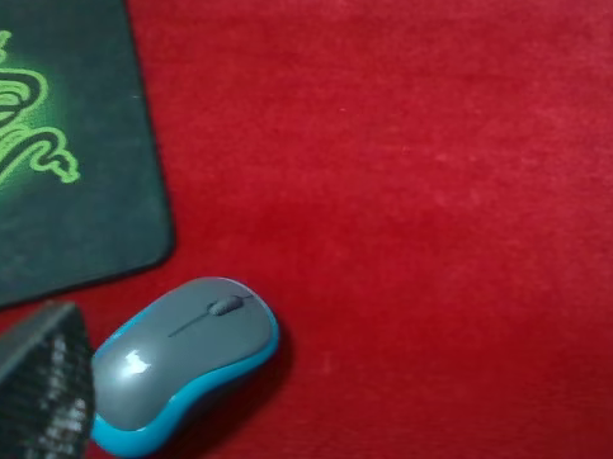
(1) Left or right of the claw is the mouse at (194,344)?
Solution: left
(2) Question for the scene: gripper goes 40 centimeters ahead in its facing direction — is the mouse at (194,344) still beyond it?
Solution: no
